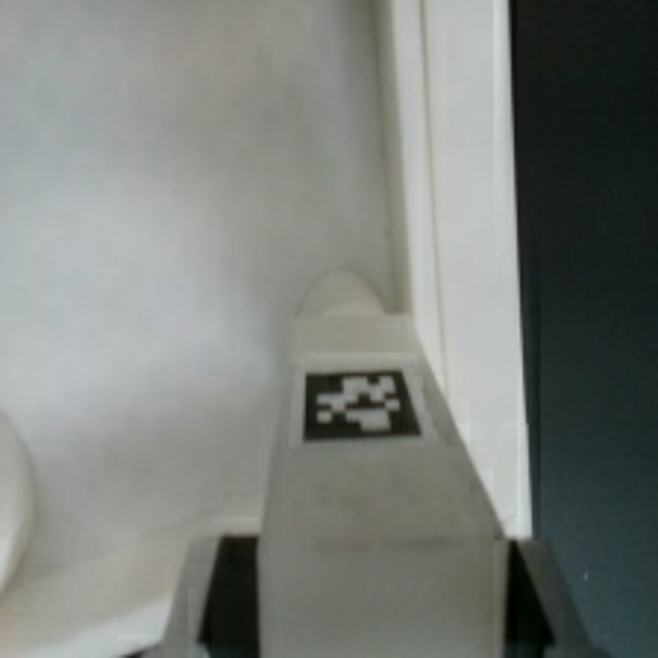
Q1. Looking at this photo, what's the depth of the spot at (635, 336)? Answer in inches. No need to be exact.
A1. 6 inches

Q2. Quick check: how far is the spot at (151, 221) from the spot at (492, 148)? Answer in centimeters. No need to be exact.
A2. 10 centimeters

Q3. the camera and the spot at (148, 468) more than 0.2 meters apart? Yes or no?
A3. no

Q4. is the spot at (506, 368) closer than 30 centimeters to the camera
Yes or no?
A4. yes

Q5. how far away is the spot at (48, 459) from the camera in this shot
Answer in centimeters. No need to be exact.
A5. 14 centimeters

